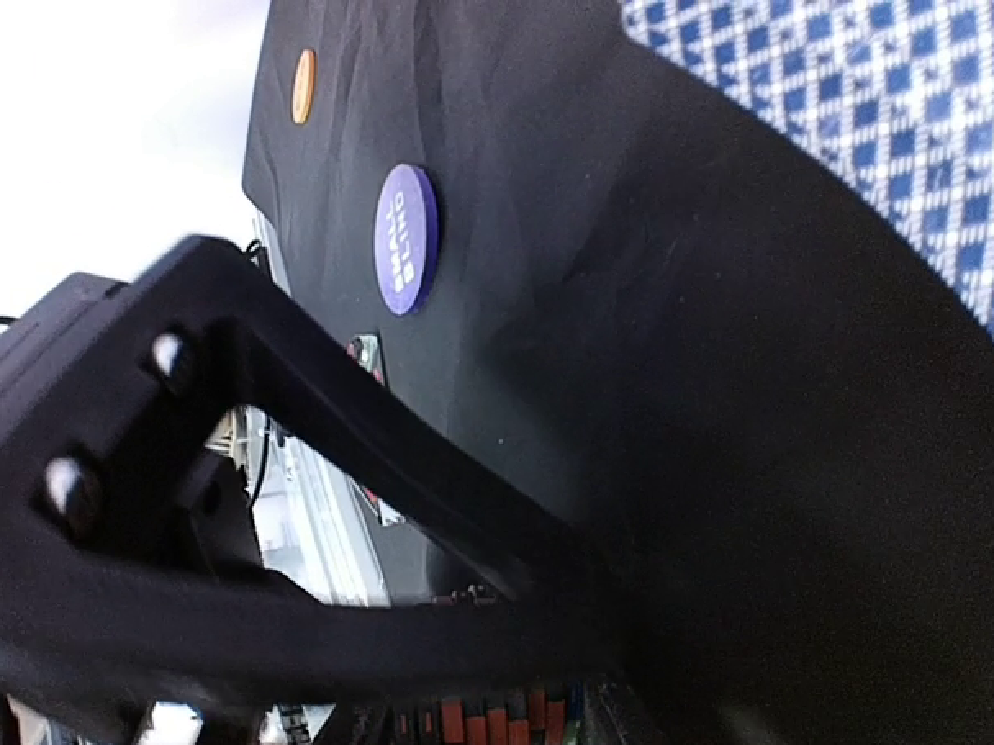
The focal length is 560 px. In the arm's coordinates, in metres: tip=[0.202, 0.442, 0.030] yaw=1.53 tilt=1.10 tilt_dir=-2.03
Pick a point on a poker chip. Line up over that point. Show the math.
Poker chip: pixel (406, 208)
Going straight down, the gripper lands at: (576, 647)
Gap right in the image ≈ -0.072 m
Gap up in the image ≈ 0.101 m
Image right, in the arm's axes = (cos(yaw), sin(yaw)) = (cos(1.53), sin(1.53)) = (0.041, 0.999)
Image up, in the arm's axes = (-sin(yaw), cos(yaw)) = (-0.999, 0.041)
Move = gap right × image right + gap up × image up = -0.072 × (0.041, 0.999) + 0.101 × (-0.999, 0.041) = (-0.104, -0.068) m
Goal = tip + move = (0.202, 0.442) + (-0.104, -0.068) = (0.098, 0.374) m
Distance to move = √((-0.104)² + (-0.068)²) = 0.124 m
Lined up before moving (within 0.02 m)? 0.124 ≥ 0.02, so no
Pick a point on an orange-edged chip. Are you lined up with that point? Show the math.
Orange-edged chip: pixel (308, 61)
Going straight down, the gripper lands at: (576, 647)
Gap right in the image ≈ -0.234 m
Gap up in the image ≈ 0.241 m
Image right, in the arm's axes = (cos(yaw), sin(yaw)) = (cos(1.53), sin(1.53)) = (0.041, 0.999)
Image up, in the arm's axes = (-sin(yaw), cos(yaw)) = (-0.999, 0.041)
Move = gap right × image right + gap up × image up = -0.234 × (0.041, 0.999) + 0.241 × (-0.999, 0.041) = (-0.250, -0.224) m
Goal = tip + move = (0.202, 0.442) + (-0.250, -0.224) = (-0.048, 0.218) m
Distance to move = √((-0.250)² + (-0.224)²) = 0.336 m
Lined up (within 0.02 m)? 0.336 ≥ 0.02, so no
